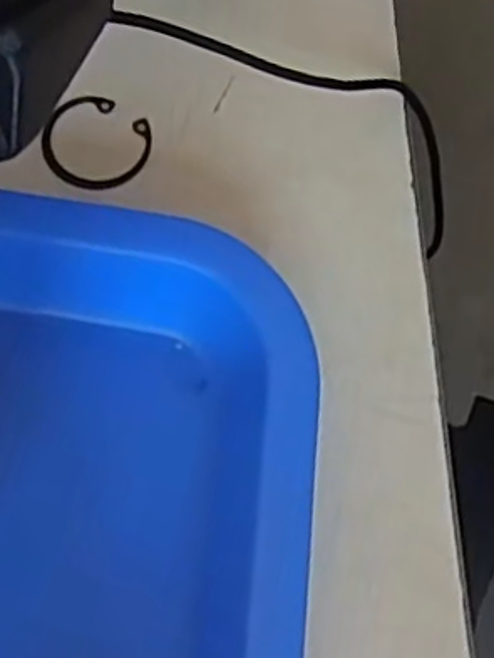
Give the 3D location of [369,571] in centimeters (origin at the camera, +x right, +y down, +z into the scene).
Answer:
(3.3, 6.6, 28.2)

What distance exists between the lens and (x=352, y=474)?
0.291 meters

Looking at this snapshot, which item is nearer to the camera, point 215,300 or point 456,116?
point 215,300

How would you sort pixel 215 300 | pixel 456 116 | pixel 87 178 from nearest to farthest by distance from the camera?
1. pixel 215 300
2. pixel 87 178
3. pixel 456 116

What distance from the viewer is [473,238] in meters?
1.264

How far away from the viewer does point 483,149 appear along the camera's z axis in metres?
1.211

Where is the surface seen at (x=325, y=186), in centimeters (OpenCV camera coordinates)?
(2.7, -4.8, 32.6)

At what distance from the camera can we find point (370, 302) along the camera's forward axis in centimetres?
31.3

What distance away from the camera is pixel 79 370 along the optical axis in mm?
288

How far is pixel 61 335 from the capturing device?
0.287m

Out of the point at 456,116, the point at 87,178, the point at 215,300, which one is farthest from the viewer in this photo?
the point at 456,116

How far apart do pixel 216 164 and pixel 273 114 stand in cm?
2.8

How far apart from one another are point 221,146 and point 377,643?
15.9 centimetres

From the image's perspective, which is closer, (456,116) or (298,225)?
(298,225)

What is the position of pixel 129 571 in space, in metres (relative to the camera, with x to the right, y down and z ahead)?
(-0.033, 0.068, 0.281)

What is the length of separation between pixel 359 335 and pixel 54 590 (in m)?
0.118

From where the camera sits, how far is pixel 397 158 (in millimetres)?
329

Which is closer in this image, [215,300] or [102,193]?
[215,300]

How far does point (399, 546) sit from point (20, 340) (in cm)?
12.4

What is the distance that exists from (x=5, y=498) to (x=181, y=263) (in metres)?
0.084

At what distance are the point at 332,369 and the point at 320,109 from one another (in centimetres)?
9.3

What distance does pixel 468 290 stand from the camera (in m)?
1.306

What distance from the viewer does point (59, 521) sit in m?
0.280
